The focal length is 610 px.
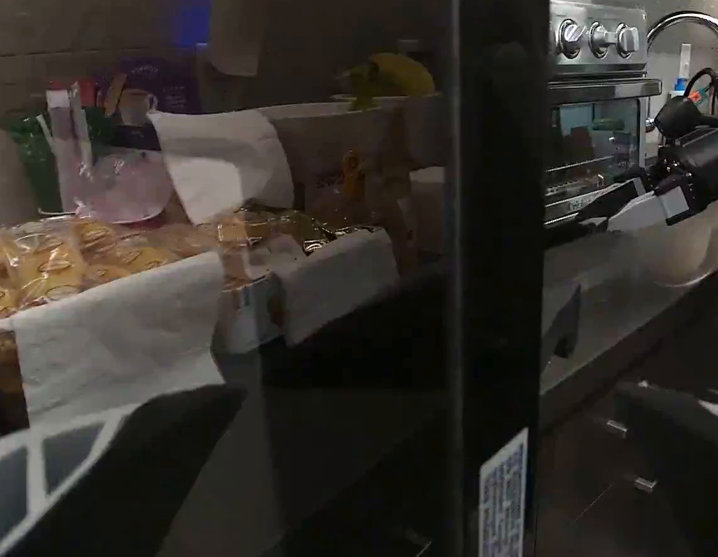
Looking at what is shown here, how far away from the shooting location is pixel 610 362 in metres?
0.587

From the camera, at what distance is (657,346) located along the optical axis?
0.664 metres

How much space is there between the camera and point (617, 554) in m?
0.753

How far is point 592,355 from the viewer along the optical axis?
0.559 m

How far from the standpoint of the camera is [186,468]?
0.099m

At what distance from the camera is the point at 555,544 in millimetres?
601

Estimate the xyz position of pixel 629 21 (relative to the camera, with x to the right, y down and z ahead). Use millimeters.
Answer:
(398, -379, 830)

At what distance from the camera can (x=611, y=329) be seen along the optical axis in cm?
60.8

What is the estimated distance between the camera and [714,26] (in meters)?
1.431

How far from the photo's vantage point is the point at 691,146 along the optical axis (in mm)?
559
